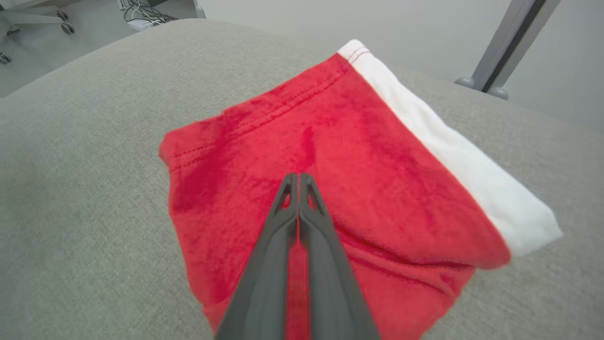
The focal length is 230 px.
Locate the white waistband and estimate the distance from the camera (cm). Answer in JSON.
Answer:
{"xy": [453, 155], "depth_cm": 10.6}

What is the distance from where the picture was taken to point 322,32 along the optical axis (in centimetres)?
65.1

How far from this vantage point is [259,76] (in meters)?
0.288

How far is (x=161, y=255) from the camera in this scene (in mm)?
153

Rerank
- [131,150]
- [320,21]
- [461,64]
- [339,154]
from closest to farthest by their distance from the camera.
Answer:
[339,154]
[131,150]
[461,64]
[320,21]

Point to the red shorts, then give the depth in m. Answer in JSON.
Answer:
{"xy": [368, 155], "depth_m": 0.121}

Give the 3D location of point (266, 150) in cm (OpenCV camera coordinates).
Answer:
(-1.9, -1.0, 13.3)

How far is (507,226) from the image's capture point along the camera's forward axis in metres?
0.092

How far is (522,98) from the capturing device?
46.6 centimetres

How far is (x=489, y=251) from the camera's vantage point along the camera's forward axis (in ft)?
0.309

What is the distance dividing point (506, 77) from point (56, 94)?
2.530ft

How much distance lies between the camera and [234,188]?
0.123 m

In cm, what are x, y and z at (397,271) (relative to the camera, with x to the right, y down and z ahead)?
(4.4, 4.7, 10.4)

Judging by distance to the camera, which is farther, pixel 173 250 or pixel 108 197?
pixel 108 197

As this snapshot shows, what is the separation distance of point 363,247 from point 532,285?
11.7 centimetres

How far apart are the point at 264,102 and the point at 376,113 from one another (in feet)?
0.223

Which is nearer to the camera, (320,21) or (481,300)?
(481,300)

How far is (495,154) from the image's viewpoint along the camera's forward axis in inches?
7.84

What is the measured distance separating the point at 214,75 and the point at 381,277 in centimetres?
29.0
